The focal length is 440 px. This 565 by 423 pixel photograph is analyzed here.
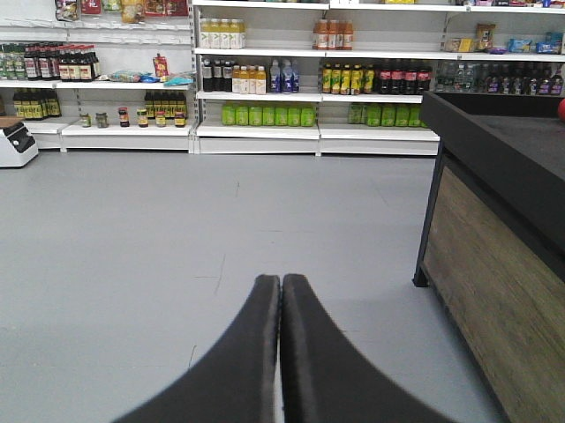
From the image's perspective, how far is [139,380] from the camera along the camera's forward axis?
128.5 centimetres

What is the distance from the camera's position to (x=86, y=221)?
7.162ft

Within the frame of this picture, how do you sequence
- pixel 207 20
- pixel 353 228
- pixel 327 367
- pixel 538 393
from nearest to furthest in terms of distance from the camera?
pixel 327 367 < pixel 538 393 < pixel 353 228 < pixel 207 20

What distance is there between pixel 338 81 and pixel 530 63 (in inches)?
55.00

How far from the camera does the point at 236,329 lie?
0.087 meters

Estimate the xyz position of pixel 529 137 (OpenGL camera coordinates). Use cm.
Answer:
(72.0, 17.2, -125.9)

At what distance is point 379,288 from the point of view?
172.3 cm

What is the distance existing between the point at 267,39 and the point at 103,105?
1389 millimetres

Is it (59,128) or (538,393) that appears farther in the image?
(59,128)

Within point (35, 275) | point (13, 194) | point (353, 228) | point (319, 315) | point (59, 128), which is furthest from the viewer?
point (59, 128)

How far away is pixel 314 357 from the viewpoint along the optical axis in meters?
0.076

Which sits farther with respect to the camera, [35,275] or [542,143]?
[35,275]

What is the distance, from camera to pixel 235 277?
1.768 metres

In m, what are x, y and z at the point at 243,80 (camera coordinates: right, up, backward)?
(-0.250, 0.828, -3.087)

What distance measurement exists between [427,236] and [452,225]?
0.231m

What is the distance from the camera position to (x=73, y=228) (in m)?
2.113

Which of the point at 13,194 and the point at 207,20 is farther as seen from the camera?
the point at 207,20

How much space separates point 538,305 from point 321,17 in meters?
2.762

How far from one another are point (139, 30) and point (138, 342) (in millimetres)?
2572

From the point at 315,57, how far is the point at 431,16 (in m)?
0.888

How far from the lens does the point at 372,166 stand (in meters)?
3.047

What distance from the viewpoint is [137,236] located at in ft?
6.744

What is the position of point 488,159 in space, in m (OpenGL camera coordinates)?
(0.500, 0.090, -1.044)
